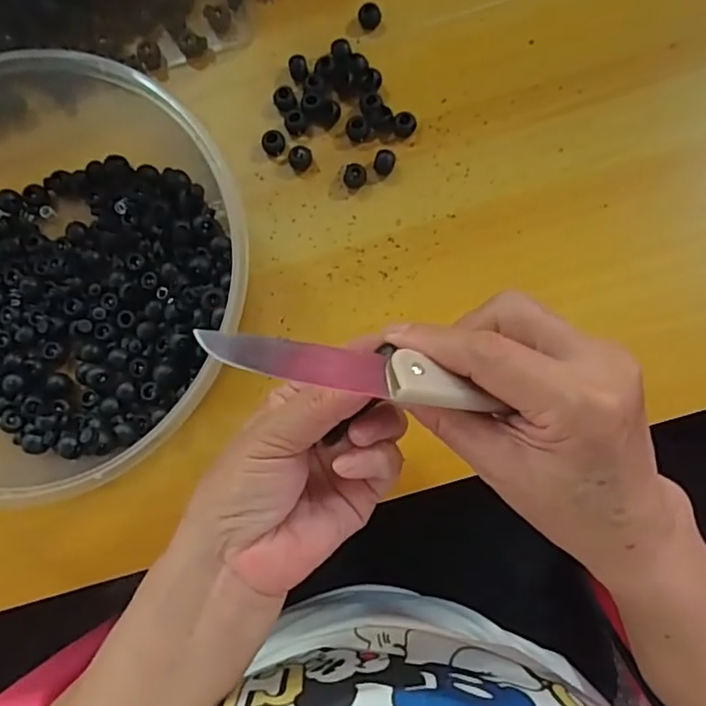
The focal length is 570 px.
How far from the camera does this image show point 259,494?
241 mm

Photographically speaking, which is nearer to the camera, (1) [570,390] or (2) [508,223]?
(1) [570,390]

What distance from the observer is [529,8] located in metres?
0.396

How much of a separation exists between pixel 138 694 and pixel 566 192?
36.5cm

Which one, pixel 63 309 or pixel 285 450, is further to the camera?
pixel 63 309

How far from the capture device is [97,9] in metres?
0.406

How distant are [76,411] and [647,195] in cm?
38.8

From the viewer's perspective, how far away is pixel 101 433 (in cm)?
34.0

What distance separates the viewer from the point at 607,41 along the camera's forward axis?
38.7 centimetres

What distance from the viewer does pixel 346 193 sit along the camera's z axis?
1.255 feet

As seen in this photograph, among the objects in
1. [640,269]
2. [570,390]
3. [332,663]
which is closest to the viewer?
[570,390]

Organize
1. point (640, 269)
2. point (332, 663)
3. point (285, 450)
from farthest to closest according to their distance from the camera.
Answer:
point (640, 269) → point (332, 663) → point (285, 450)

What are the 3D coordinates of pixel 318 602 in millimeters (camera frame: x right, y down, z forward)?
(-26, 185, 425)

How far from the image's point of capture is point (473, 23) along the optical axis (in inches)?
15.60

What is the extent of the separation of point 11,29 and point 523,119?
0.364m

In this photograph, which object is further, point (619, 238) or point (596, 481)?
point (619, 238)

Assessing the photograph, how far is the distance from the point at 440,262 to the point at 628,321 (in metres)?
0.122

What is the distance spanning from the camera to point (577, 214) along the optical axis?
36.9cm

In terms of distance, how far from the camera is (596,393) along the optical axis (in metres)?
0.196

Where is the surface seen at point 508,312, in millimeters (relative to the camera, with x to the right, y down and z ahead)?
(59, -15, 219)

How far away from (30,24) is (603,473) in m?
0.465

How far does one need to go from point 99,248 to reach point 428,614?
338 millimetres

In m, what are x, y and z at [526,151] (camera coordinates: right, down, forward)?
(0.114, -0.133, 0.379)
